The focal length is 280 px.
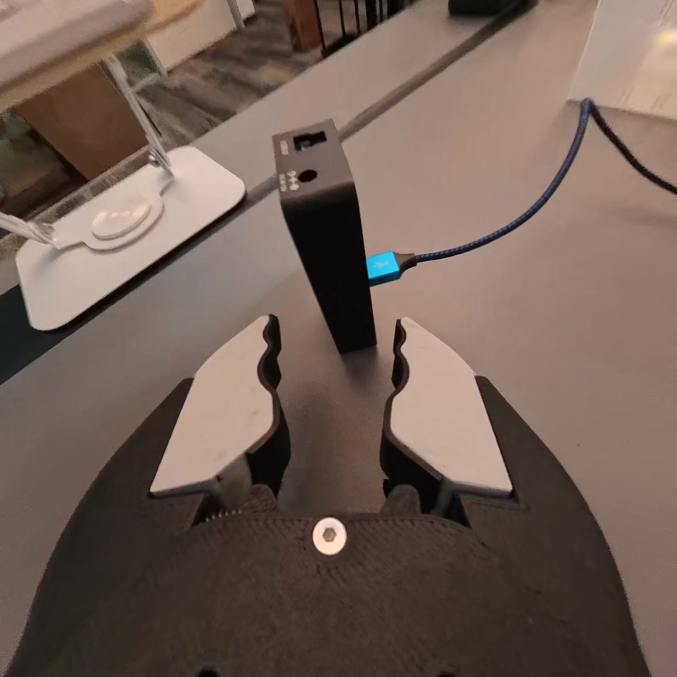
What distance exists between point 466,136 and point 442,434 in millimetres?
289

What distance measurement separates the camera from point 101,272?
0.259 meters

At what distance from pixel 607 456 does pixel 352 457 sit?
11.6cm

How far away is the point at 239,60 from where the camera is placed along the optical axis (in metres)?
2.519

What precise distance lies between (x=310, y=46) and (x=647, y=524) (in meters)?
3.225

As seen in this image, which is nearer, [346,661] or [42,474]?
[346,661]

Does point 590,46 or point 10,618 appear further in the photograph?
point 590,46

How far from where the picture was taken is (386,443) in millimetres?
72

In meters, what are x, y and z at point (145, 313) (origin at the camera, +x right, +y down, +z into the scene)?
(-0.155, -0.020, 0.229)

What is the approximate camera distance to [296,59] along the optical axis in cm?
225.1

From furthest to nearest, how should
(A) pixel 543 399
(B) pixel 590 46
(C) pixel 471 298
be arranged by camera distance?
(B) pixel 590 46 → (C) pixel 471 298 → (A) pixel 543 399

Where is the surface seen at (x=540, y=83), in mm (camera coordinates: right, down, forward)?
(193, -244, 272)

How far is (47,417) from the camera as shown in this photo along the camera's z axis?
0.199 meters

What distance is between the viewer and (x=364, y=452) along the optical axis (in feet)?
0.489

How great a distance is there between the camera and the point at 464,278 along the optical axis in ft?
0.613

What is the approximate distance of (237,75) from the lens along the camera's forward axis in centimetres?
235.8

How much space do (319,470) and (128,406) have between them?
139 mm

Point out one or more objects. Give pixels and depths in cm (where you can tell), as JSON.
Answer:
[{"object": "cable", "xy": [520, 223]}, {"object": "bright turquoise plug", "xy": [383, 268], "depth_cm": 12.8}, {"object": "plain grey table", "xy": [531, 329], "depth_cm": 16.2}, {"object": "matte black USB hub", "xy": [326, 234], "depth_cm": 9.7}]
